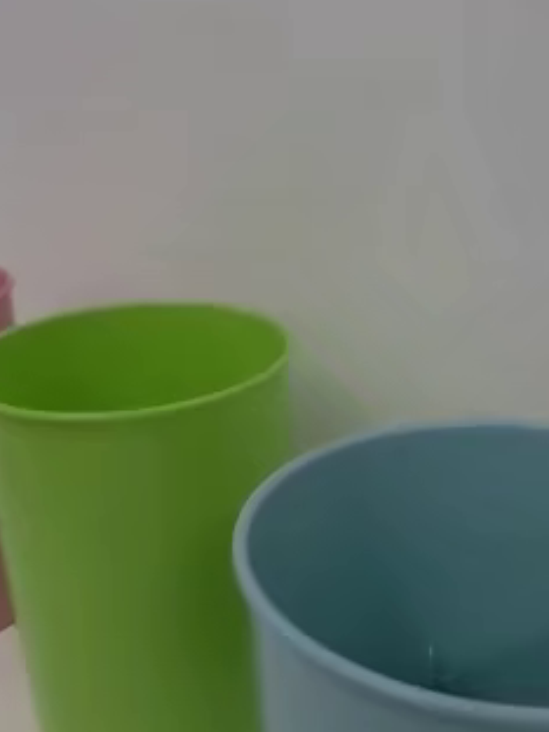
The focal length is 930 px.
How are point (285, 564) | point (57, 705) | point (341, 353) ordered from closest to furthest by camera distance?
point (285, 564)
point (57, 705)
point (341, 353)

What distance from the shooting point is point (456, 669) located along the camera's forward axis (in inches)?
15.03

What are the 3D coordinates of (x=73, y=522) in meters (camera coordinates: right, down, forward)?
(-0.089, 0.069, 0.403)

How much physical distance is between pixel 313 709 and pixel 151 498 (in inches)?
6.96

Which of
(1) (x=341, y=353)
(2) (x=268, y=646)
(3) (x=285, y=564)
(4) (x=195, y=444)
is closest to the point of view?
(2) (x=268, y=646)

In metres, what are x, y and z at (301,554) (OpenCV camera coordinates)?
(0.010, 0.068, 0.329)

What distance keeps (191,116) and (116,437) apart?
26.3 centimetres

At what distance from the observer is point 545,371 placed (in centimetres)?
43.7

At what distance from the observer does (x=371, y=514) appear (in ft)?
1.152

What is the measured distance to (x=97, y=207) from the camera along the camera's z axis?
67.3 centimetres

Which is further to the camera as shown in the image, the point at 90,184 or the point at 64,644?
the point at 90,184

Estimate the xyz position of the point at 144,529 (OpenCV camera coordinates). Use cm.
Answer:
(-5.8, 7.2, 40.3)

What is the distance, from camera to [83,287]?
71.1 cm

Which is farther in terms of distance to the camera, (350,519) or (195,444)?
(195,444)

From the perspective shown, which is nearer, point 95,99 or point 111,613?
point 111,613

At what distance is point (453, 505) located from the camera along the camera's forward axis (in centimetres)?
35.8

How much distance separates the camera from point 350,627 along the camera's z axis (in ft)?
1.182

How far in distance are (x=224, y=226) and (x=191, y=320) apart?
8.0 cm

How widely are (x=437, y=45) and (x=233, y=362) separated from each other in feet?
0.631

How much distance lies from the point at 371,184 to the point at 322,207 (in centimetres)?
3.8

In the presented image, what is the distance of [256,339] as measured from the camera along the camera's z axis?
1.630 ft

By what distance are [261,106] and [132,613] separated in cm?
28.6

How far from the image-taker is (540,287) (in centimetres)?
42.6
